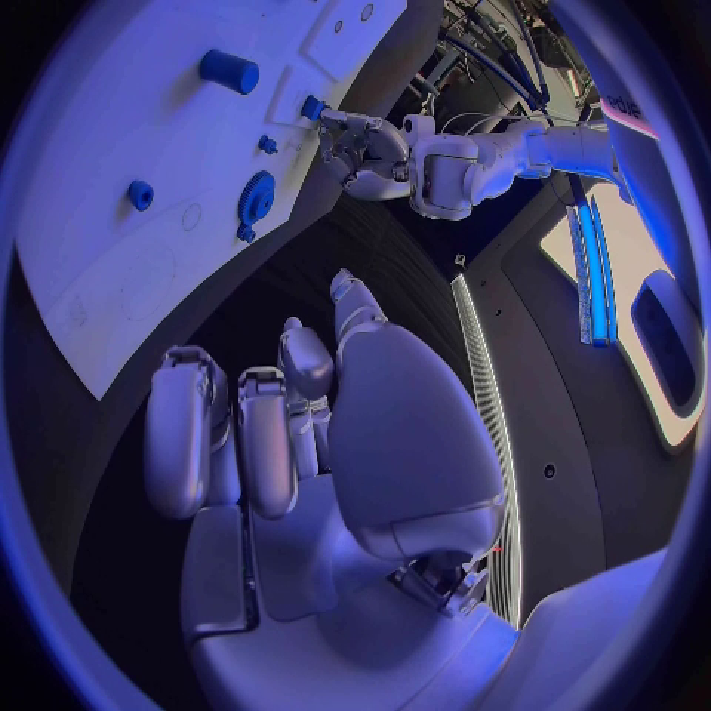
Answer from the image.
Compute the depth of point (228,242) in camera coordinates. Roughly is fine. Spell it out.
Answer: Twenty-two centimetres
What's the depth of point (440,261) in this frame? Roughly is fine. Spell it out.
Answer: Two hundred forty-six centimetres
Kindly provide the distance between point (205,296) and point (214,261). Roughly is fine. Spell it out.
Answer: Six centimetres
